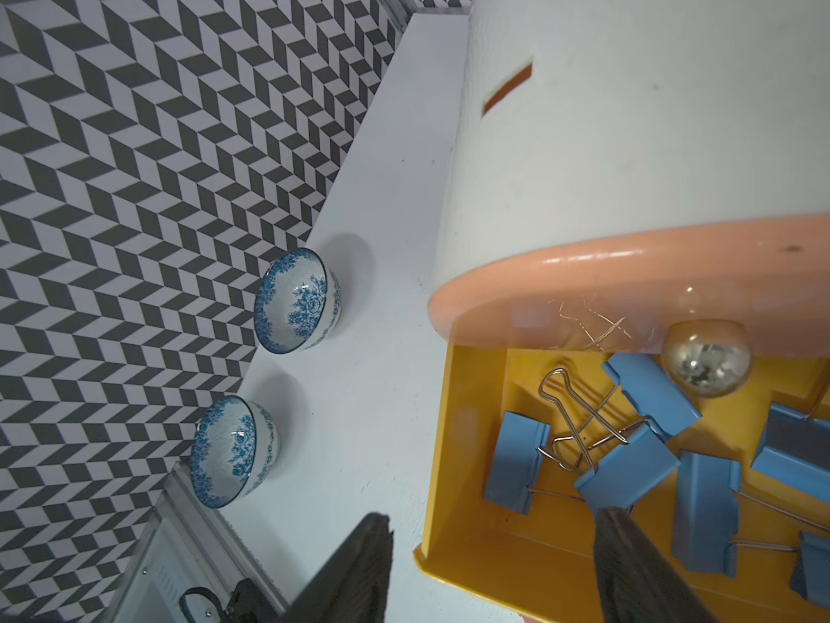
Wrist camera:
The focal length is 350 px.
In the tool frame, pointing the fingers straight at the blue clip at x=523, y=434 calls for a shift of 32 millimeters to the right and 72 millimeters down.
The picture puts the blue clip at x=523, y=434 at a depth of 222 millimeters.
